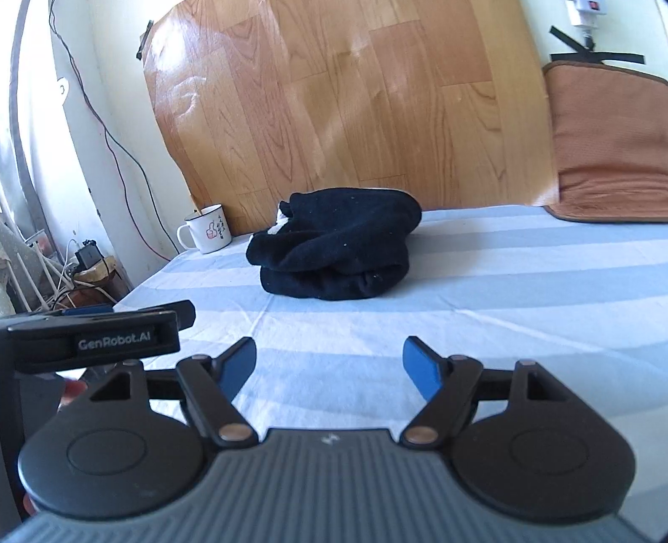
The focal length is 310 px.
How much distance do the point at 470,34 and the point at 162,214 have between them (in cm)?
77.3

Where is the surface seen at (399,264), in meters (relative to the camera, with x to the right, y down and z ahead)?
(0.064, -0.007, 0.306)

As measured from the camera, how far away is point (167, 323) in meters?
0.119

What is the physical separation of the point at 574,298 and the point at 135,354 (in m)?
0.322

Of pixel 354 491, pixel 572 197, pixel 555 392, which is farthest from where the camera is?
pixel 572 197

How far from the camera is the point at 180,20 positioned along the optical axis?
426 mm

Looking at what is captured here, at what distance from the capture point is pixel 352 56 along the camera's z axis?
16.49 inches

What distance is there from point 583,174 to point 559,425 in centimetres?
53.2

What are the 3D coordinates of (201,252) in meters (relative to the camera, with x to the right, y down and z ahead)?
(-0.282, -0.040, 0.628)

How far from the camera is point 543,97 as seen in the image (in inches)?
13.51

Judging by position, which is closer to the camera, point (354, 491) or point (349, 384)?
point (354, 491)

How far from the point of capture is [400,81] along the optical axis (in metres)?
0.420

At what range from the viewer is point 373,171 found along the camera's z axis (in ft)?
1.690

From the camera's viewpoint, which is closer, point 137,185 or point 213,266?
point 213,266

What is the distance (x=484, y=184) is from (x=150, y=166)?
728mm

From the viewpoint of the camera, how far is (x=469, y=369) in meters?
0.085

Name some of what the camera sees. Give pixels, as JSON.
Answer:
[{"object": "brown cushion", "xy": [609, 145]}]

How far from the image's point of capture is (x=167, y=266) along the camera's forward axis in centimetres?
60.4
